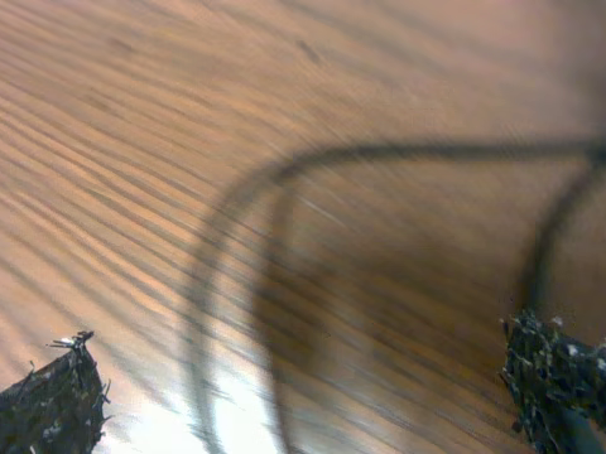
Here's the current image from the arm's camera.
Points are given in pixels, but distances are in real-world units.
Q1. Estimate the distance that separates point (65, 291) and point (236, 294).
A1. Just about 7.4 cm.

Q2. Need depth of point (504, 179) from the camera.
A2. That's 13.5 cm.

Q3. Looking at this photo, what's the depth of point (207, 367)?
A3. 14.3 cm.

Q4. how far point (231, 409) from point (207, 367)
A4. approx 1.6 cm

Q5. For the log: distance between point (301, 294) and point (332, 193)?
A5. roughly 3.7 cm

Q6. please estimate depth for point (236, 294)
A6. About 14.6 cm.

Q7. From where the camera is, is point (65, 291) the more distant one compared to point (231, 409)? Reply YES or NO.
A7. YES

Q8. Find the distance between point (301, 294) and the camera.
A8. It's about 14.1 cm away.

